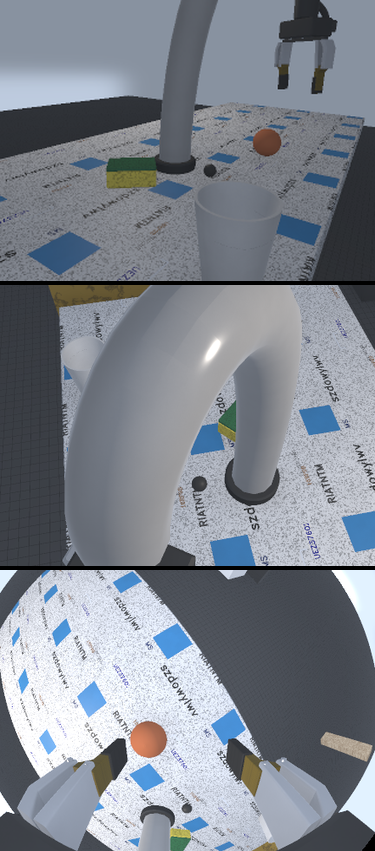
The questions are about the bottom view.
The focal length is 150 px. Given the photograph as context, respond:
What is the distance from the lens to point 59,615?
0.736 ft

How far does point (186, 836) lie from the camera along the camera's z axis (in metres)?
0.300

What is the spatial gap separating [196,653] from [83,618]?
0.954 feet

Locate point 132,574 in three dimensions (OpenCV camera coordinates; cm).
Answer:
(-13.5, -34.4, 23.2)

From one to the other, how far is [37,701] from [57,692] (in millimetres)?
96

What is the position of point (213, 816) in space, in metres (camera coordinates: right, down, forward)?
(0.077, 0.295, 0.330)

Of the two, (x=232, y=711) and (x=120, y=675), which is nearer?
(x=120, y=675)

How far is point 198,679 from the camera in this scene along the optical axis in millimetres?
281

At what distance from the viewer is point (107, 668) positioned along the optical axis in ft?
0.858

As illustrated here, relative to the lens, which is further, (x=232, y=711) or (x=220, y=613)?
(x=220, y=613)

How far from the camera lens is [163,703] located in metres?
0.281

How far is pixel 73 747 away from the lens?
0.274 m

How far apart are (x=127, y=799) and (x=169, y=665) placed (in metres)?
0.335

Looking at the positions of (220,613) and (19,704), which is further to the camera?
(220,613)

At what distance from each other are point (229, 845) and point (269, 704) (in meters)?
0.947

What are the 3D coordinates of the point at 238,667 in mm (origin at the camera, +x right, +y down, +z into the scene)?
(357, -291, 936)

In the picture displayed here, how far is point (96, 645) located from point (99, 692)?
0.358ft

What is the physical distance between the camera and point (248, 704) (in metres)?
0.973

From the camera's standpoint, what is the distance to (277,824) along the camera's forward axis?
0.045 metres

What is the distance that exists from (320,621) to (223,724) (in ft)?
6.321

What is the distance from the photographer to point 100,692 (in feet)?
0.874
